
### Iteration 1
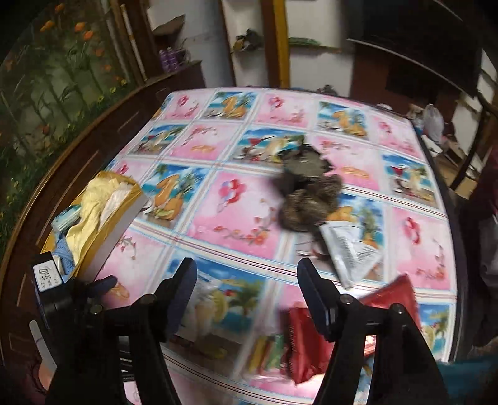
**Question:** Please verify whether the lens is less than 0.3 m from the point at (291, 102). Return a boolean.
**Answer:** False

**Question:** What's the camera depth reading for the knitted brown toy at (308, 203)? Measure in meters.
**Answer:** 0.198 m.


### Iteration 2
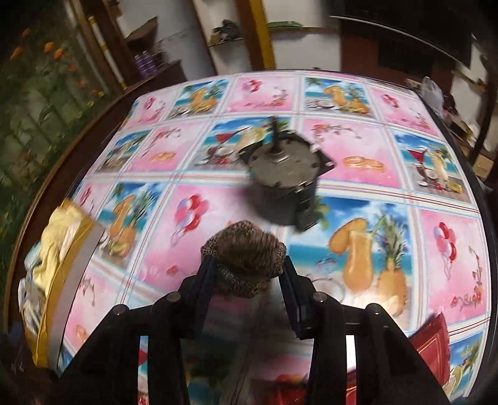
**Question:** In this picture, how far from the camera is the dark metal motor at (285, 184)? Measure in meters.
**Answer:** 0.129 m.

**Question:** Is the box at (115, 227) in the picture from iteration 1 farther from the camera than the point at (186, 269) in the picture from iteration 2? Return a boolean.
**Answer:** True

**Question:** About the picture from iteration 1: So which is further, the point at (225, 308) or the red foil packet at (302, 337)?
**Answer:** The point at (225, 308).

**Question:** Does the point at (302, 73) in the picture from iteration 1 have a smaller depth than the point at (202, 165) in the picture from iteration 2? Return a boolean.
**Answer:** False

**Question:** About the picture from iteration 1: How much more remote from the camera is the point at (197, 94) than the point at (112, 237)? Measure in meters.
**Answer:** 0.254 m.

